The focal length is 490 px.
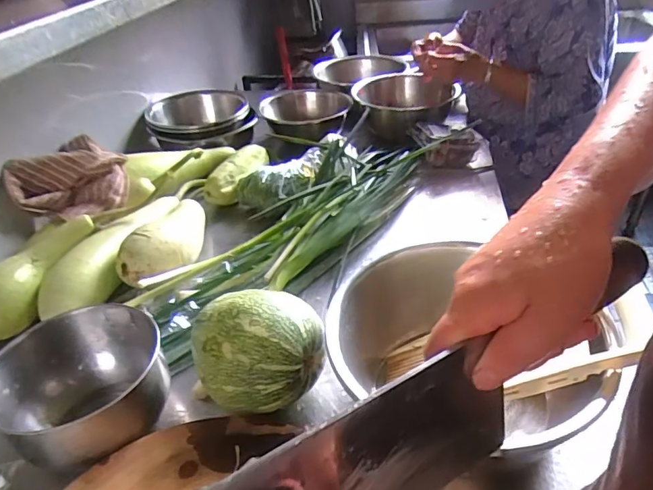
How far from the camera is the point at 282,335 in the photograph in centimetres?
47.8

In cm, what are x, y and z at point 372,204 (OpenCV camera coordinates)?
(7.8, -6.7, 81.0)

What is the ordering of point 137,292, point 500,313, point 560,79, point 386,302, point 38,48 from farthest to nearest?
point 560,79
point 137,292
point 386,302
point 38,48
point 500,313

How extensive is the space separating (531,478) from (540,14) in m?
0.945

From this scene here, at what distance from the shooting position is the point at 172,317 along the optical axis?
66.4 cm

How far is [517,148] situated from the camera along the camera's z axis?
1105 millimetres

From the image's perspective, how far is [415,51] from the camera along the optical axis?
1.176m

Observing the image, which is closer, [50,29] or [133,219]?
[50,29]

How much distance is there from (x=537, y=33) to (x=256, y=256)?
78.3cm

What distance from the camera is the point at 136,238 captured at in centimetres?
68.9

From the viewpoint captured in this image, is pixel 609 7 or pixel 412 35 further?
pixel 412 35

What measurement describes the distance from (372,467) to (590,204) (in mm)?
174

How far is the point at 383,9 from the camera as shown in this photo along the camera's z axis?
2.286 metres

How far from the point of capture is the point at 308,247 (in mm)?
729

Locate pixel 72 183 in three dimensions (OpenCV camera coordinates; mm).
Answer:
(-405, -99, 799)

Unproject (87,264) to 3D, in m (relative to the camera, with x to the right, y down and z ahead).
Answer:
(-0.326, 0.026, 0.683)

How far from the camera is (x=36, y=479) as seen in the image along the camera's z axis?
0.522 metres

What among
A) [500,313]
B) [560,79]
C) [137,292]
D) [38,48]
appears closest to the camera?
[500,313]

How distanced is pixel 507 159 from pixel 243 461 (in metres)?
0.932

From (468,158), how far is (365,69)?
652 mm

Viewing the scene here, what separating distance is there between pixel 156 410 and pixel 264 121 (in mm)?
713

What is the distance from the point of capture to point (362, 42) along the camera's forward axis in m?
2.103
